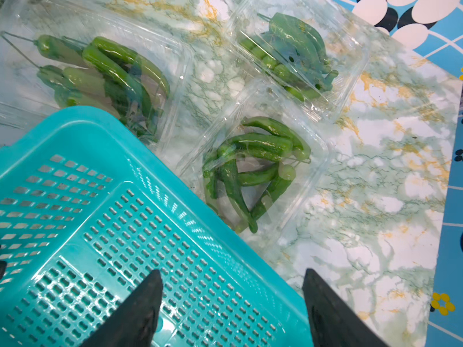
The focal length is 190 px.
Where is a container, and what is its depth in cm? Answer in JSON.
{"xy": [264, 99], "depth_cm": 29.6}
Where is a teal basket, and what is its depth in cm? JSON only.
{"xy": [73, 206], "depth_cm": 19.6}
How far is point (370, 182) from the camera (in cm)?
31.6
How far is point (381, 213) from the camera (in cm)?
31.3
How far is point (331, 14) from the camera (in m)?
0.35
